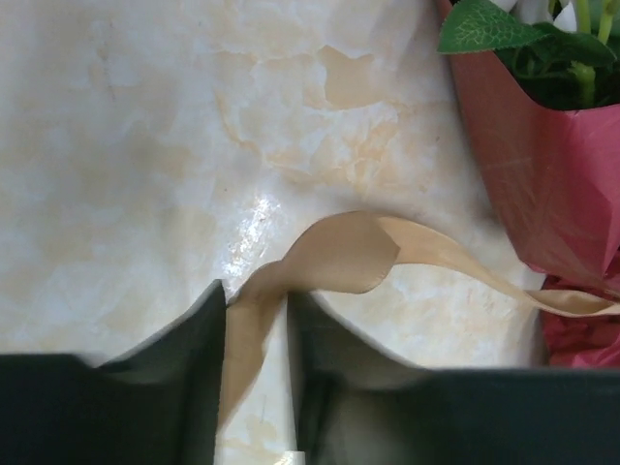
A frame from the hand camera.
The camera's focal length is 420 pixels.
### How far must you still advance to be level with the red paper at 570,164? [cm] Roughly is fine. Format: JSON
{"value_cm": 3}

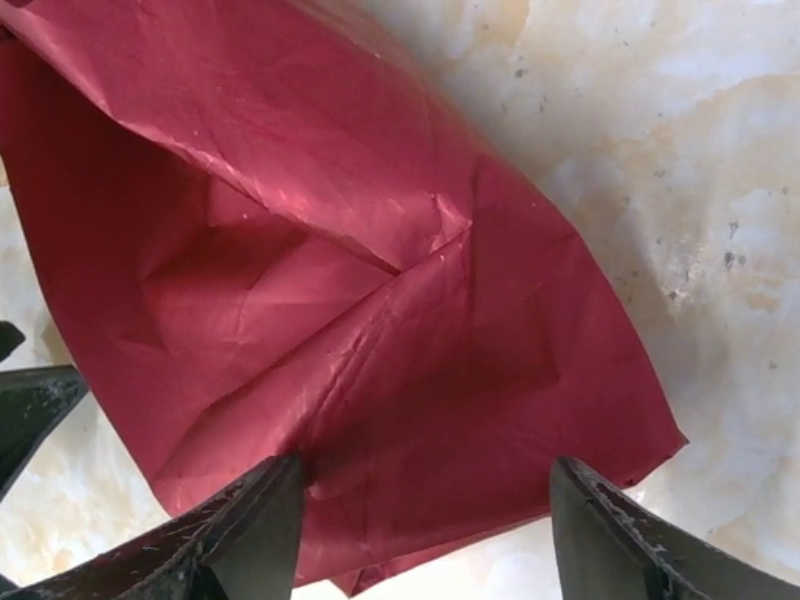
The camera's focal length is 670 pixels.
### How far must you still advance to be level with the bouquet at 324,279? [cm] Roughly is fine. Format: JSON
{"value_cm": 4}

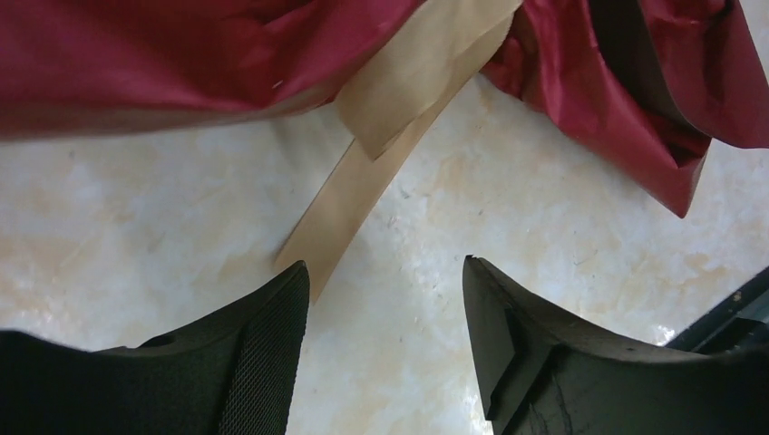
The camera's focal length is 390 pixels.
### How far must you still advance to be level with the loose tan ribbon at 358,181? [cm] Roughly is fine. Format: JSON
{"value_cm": 6}

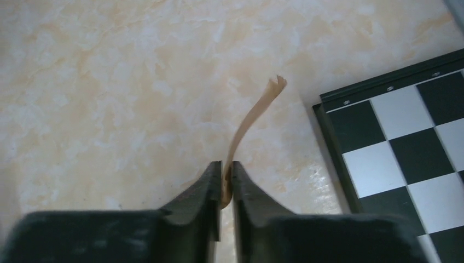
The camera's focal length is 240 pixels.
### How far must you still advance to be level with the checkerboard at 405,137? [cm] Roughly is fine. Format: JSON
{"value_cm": 3}

